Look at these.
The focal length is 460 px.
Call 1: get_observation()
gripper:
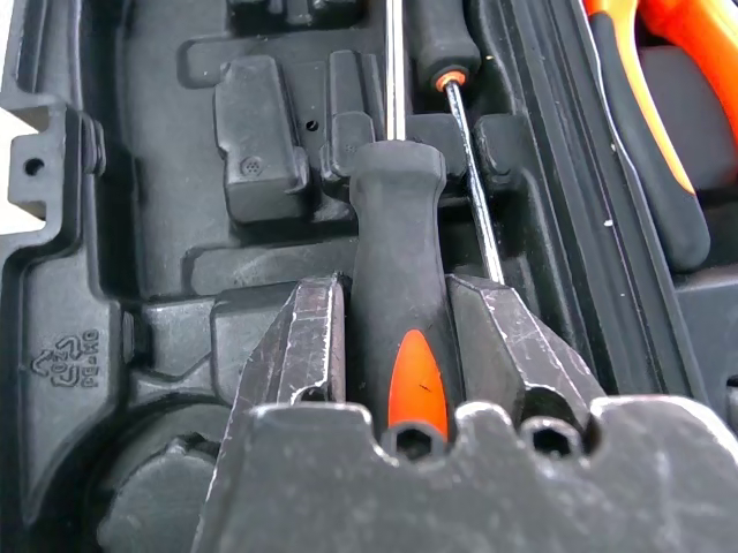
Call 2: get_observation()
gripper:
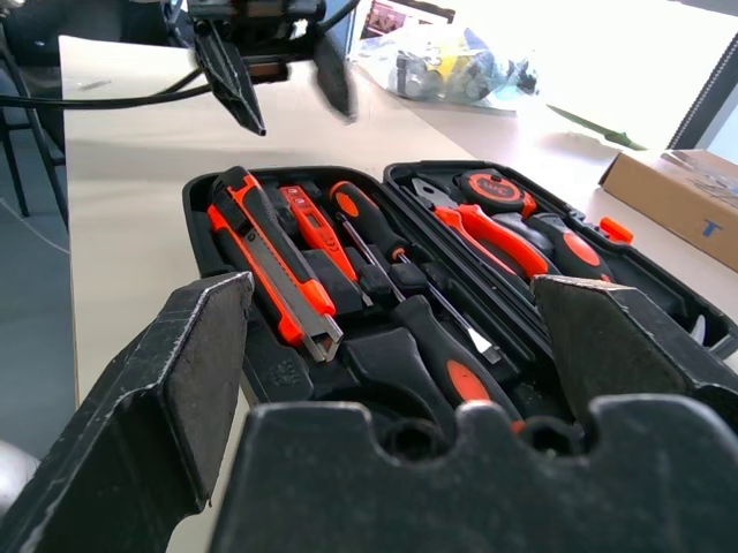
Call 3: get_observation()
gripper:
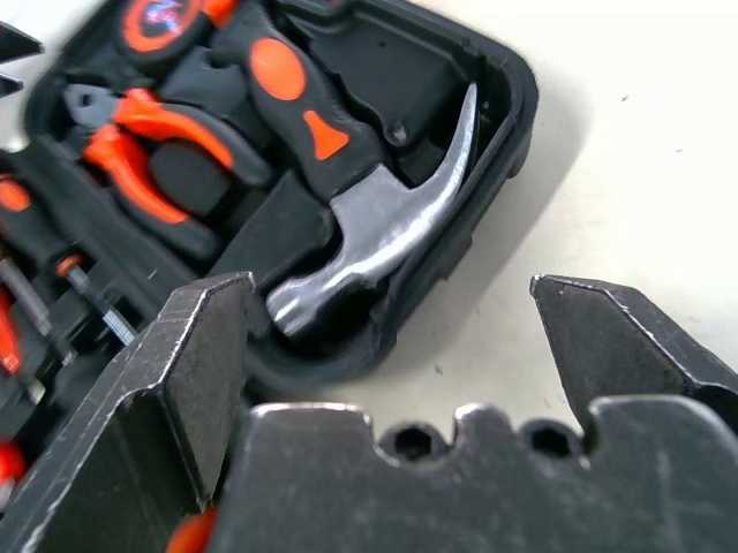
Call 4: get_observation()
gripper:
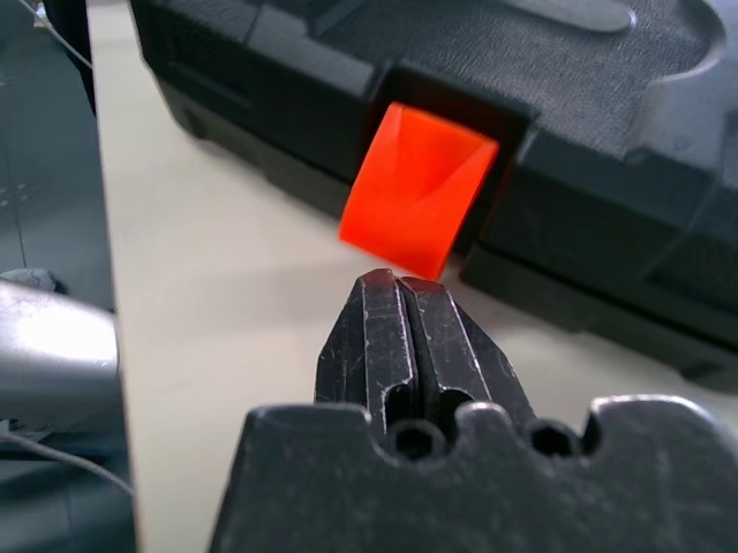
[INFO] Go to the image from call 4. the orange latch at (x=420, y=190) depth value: 11.5 cm
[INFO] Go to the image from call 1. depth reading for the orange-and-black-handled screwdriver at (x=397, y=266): 9.1 cm
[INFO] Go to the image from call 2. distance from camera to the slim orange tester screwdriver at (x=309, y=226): 26.9 cm
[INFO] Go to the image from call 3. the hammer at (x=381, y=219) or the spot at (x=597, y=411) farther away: the hammer at (x=381, y=219)
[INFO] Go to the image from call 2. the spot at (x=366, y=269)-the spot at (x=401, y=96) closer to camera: the spot at (x=366, y=269)
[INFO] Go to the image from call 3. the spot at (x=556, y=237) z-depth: 16.0 cm
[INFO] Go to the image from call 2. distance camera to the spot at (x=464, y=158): 51.5 cm
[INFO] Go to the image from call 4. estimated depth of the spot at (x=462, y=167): 11.2 cm
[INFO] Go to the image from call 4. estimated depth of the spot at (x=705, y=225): 10.0 cm
